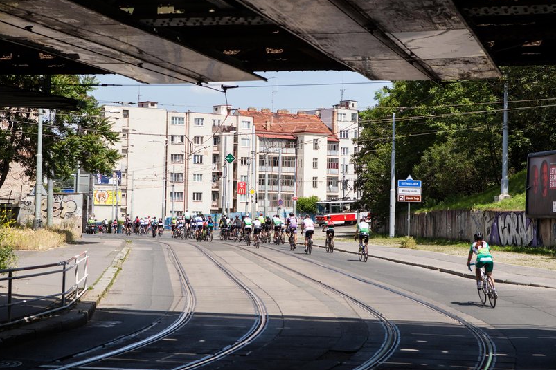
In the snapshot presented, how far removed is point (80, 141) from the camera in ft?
135

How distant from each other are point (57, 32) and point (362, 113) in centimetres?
6033

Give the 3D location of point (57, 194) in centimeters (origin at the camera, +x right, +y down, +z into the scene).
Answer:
(-1567, 69, 5749)

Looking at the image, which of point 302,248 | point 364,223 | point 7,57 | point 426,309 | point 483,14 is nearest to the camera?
point 483,14

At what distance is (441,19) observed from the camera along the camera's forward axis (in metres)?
8.97

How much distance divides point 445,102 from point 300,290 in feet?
125

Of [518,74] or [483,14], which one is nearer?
[483,14]

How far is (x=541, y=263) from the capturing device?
31.4 meters

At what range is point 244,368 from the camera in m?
9.78

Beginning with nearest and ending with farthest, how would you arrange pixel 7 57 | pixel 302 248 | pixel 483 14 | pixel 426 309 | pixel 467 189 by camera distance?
pixel 483 14
pixel 7 57
pixel 426 309
pixel 302 248
pixel 467 189

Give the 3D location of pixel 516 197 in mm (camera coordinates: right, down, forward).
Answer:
(12774, 666, 43913)

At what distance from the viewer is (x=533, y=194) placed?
37.3 m

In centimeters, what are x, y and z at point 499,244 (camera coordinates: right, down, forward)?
(1132, 304, 4186)

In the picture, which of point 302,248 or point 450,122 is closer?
point 302,248

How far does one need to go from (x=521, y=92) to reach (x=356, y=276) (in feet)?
82.6

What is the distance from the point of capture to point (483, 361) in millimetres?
10595

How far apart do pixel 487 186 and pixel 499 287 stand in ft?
103

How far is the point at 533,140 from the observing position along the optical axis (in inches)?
2044

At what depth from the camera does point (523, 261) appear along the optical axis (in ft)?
106

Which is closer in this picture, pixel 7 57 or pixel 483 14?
pixel 483 14

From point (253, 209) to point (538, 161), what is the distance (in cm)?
3923

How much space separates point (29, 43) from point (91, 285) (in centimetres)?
998

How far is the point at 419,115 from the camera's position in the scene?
58468mm
